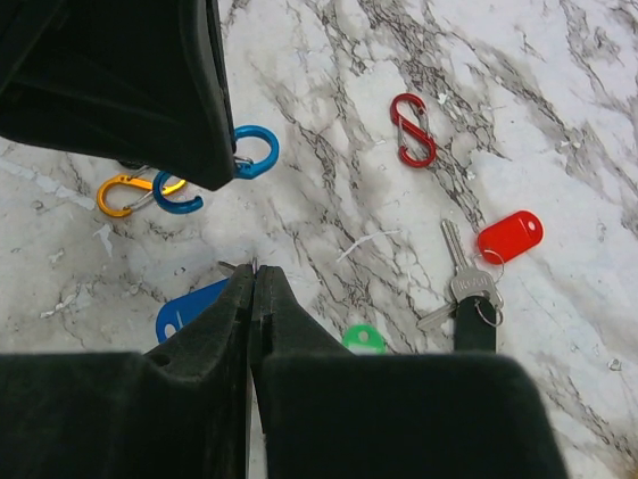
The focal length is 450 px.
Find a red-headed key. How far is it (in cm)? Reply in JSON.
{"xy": [512, 236], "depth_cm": 26.0}
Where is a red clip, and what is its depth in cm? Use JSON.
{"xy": [421, 135], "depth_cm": 27.2}
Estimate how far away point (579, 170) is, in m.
0.287
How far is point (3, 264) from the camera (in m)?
0.223
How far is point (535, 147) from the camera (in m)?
0.288
